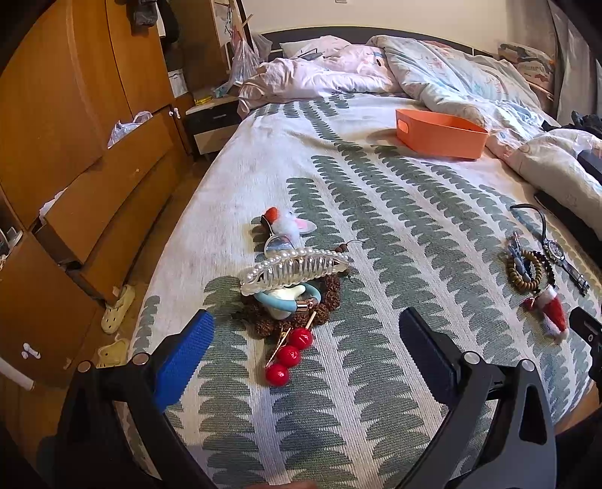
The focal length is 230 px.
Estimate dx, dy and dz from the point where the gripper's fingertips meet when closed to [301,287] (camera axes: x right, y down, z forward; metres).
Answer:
(0.000, 0.004, 0.078)

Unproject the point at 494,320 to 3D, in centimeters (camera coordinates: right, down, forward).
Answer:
(18.9, 7.4, 16.2)

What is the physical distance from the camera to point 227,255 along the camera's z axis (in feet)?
0.871

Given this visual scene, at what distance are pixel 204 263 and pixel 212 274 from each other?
0.083ft

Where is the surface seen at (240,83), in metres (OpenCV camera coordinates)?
(-0.338, -0.900, 1.032)

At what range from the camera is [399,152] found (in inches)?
15.51

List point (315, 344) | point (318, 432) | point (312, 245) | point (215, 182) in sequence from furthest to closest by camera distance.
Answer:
point (215, 182) > point (312, 245) > point (315, 344) > point (318, 432)

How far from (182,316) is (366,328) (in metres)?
0.187

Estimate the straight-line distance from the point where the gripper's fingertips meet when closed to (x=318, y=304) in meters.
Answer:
0.072

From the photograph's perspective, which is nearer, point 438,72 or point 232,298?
point 232,298

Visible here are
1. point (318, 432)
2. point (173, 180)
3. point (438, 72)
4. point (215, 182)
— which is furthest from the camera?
point (173, 180)

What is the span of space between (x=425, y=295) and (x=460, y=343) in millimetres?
61

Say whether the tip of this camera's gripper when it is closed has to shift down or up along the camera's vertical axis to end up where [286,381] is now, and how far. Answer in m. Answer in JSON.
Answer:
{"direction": "down", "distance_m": 0.068}

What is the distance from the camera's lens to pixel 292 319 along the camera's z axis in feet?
0.636

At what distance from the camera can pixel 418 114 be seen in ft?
1.404

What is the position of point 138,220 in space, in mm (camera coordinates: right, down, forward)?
(-705, -107, 820)

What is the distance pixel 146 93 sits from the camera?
881 millimetres

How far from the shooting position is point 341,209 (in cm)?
31.3

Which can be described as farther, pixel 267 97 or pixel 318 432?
pixel 267 97

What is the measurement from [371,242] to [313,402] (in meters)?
0.182

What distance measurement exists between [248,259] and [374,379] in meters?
0.181

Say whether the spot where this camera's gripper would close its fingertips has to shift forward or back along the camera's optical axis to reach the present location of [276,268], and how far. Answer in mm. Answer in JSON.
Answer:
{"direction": "forward", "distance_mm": 49}

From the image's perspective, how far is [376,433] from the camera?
119 mm

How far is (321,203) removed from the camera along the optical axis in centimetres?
32.9

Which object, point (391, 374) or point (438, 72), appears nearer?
point (391, 374)

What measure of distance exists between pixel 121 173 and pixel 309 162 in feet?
2.473

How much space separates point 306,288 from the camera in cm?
21.6
